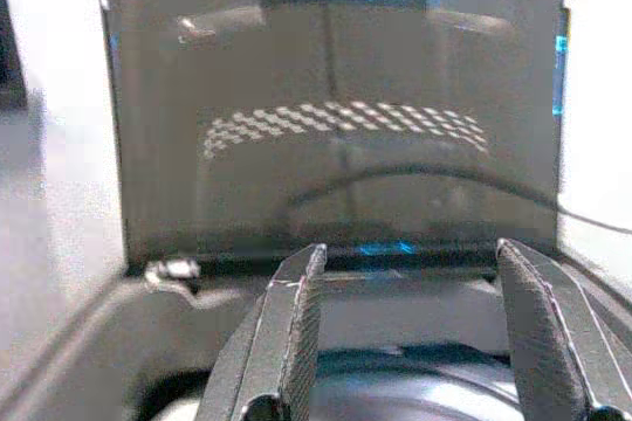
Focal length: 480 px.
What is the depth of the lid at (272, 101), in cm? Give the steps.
Physical size: about 40.8 cm
Endpoints: (115, 107), (559, 92)
Apparent size = sqrt((559 - 115)^2 + (107 - 92)^2) = 444 px
Distance = focal length * physical size / apparent size = 480 * 40.8 / 444 = 44.1 cm
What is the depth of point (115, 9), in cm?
41.7
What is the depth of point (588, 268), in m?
0.423
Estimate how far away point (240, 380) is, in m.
0.070
